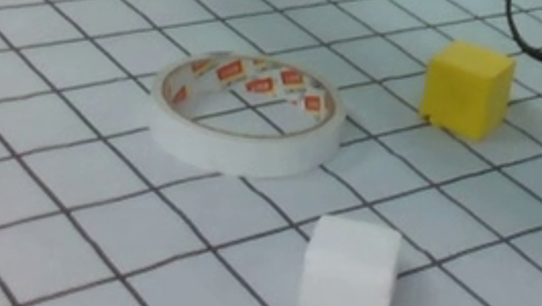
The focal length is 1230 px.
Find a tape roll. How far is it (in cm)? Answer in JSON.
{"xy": [298, 103], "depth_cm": 61.2}
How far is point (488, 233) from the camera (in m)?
0.542
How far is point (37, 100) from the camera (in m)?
0.576
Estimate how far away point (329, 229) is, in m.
0.462
